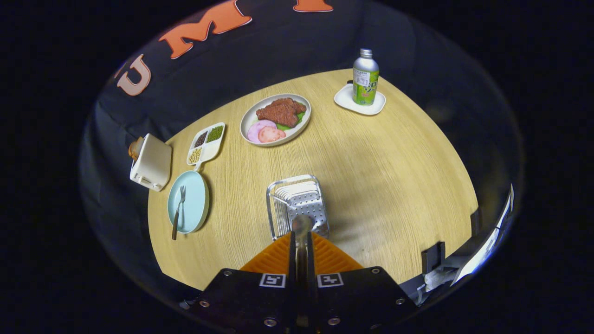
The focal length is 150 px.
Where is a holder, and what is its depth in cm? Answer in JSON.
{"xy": [297, 204], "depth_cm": 29.3}
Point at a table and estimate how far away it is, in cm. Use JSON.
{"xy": [371, 176], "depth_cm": 29.5}
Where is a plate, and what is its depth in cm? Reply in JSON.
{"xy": [195, 204], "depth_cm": 36.0}
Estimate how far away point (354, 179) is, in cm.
30.2
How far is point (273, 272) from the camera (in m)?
0.076
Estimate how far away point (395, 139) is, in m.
0.312
